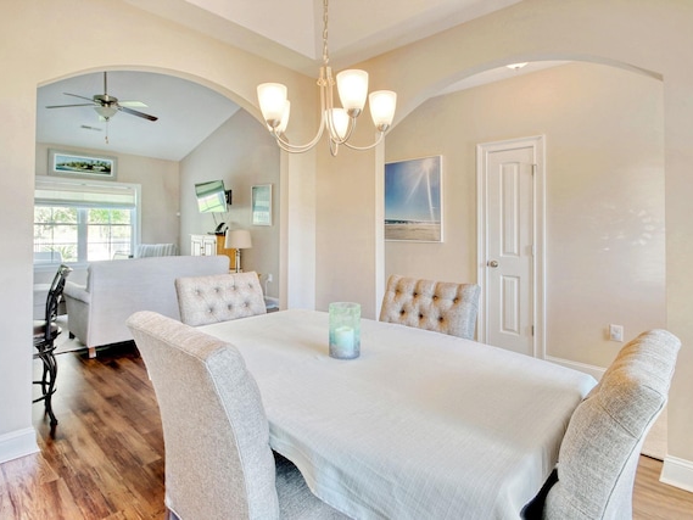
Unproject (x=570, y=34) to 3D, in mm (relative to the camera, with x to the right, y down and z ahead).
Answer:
(1282, -1291, 2241)

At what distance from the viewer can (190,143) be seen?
280 inches

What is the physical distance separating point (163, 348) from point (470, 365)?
1.07m

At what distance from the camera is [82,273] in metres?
6.43

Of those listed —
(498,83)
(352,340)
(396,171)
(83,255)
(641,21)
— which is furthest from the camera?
(83,255)

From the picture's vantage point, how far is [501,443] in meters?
0.94

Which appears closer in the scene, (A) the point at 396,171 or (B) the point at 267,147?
(A) the point at 396,171

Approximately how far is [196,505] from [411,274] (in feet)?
11.0

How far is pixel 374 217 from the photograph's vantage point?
130 inches

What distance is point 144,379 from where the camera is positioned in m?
3.16

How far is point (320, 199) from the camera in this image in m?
3.71

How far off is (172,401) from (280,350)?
556mm

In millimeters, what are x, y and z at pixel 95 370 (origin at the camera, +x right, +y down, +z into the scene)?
(-2229, 984, 3366)

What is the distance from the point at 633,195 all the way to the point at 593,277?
69cm

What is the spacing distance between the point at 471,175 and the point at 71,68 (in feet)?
10.8

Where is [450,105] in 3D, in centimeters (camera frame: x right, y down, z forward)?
(105, -157, 394)

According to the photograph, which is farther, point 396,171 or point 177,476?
point 396,171

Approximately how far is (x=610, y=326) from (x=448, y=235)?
1575 mm

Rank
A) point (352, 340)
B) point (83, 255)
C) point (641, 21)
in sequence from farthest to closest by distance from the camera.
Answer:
point (83, 255), point (641, 21), point (352, 340)

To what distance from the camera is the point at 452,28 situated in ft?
9.00

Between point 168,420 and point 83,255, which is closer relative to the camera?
point 168,420

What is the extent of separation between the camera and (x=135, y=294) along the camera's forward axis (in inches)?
149

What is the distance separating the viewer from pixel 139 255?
7148 millimetres
